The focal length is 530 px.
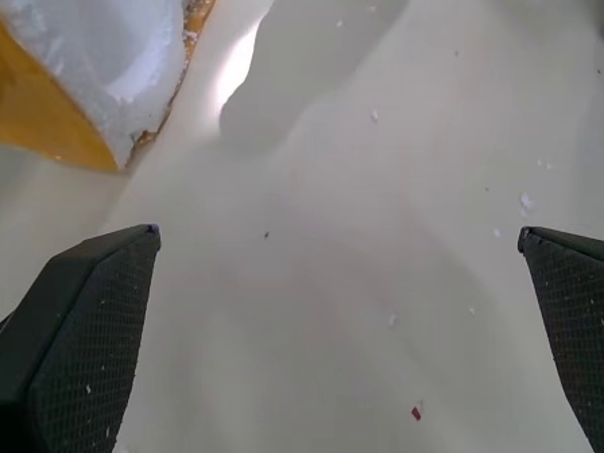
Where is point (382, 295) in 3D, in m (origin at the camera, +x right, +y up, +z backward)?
(0.026, -0.022, -0.174)

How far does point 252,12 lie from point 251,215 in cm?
10.6

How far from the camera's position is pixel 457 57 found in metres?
0.219

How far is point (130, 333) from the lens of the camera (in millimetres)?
85

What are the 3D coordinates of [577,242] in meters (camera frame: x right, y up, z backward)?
(0.046, -0.003, -0.091)

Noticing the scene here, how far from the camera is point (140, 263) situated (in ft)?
0.305

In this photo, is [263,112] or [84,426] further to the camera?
[263,112]

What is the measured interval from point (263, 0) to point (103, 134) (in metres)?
0.110

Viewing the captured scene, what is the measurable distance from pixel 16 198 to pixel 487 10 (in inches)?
8.30

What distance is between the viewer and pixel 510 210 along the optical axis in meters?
0.185

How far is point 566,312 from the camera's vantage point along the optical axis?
0.294 ft

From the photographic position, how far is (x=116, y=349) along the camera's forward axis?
79 millimetres

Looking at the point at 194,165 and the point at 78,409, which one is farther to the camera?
the point at 194,165

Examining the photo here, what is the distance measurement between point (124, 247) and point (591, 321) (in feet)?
0.241

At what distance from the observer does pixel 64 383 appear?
0.206 ft

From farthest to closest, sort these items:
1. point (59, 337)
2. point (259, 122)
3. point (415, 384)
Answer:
1. point (259, 122)
2. point (415, 384)
3. point (59, 337)

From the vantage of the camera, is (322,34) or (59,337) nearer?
(59,337)

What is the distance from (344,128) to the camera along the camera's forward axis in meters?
0.207

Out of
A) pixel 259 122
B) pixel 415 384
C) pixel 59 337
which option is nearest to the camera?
pixel 59 337

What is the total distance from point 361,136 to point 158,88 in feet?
0.281

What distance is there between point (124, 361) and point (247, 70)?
168mm

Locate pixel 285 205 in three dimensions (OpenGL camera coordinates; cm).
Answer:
(-0.6, 0.8, -19.4)

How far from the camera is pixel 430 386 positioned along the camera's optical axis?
159mm
